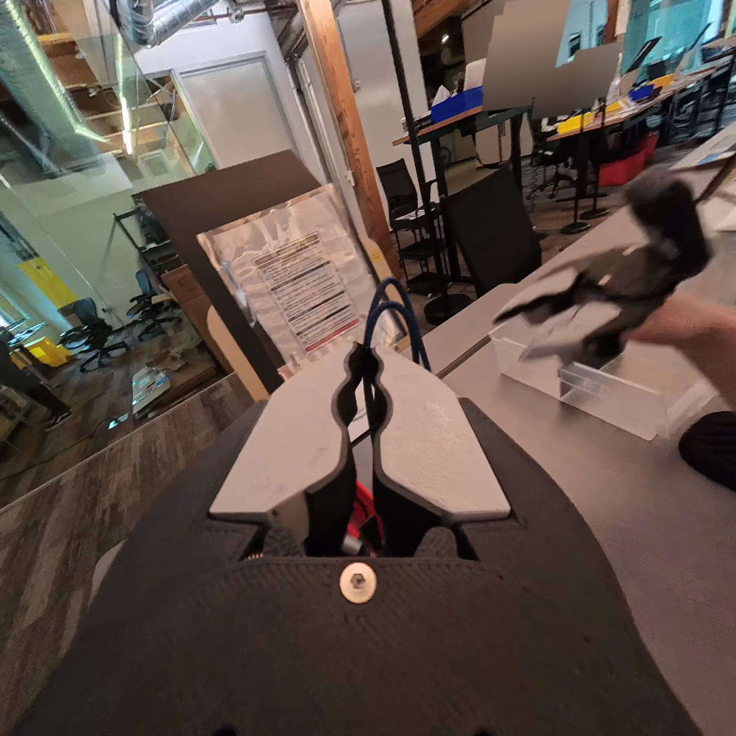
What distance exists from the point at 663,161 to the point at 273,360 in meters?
5.696

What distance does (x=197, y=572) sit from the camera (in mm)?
55

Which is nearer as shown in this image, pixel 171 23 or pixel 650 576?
pixel 650 576

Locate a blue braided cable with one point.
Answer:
[383,303]

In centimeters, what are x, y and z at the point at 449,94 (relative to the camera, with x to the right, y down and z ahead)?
(54.2, -180.8, 204.4)

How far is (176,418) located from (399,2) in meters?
6.208

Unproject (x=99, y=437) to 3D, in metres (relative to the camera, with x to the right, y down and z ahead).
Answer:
(-2.312, 0.598, 2.654)

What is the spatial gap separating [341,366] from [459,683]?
84 mm

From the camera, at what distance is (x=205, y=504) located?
6.6cm

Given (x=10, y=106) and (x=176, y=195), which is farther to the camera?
(x=10, y=106)

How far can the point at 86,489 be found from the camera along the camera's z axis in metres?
2.068

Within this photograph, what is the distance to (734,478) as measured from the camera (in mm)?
365

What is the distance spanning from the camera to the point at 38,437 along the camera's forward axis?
304.9 centimetres

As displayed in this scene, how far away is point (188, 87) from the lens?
3033 mm

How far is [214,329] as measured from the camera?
48.4 cm

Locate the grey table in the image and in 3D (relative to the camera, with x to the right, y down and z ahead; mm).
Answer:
(644, 529), at (326, 191, 364)

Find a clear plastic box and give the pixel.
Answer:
(597, 394)

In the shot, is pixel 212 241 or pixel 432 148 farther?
pixel 432 148

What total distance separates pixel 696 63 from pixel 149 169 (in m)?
7.923

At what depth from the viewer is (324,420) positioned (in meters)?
0.087
